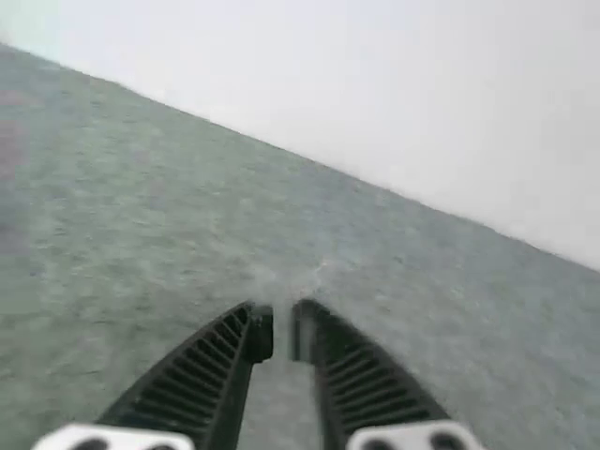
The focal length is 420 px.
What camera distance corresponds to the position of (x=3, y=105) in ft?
1.349

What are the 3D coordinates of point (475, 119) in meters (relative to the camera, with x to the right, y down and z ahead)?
(0.155, -0.099, 0.394)

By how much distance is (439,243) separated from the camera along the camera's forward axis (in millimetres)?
421

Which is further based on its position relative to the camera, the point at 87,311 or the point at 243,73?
the point at 243,73

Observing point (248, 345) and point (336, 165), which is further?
point (336, 165)

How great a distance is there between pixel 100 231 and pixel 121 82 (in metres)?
0.224

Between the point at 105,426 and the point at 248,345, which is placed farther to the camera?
the point at 248,345

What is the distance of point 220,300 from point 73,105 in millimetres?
279

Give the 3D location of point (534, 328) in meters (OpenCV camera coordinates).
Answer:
(0.199, 0.091, 0.374)

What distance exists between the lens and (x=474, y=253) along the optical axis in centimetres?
42.3

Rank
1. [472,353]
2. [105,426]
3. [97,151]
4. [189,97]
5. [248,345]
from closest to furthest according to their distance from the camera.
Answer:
[105,426] → [248,345] → [472,353] → [97,151] → [189,97]

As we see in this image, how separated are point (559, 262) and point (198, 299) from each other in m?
0.371

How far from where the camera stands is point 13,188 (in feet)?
1.128

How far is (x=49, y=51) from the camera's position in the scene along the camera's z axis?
0.479 m

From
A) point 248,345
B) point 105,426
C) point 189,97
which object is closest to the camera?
point 105,426

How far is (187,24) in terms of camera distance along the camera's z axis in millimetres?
412

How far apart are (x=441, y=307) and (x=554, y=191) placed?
17.4 centimetres

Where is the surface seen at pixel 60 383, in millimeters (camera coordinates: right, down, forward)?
(-148, 94, 252)

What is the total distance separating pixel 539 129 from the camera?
38.4cm

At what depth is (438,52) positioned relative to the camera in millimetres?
365

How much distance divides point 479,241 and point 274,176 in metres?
0.222

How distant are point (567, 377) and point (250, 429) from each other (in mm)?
260

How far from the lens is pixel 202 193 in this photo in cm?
39.0
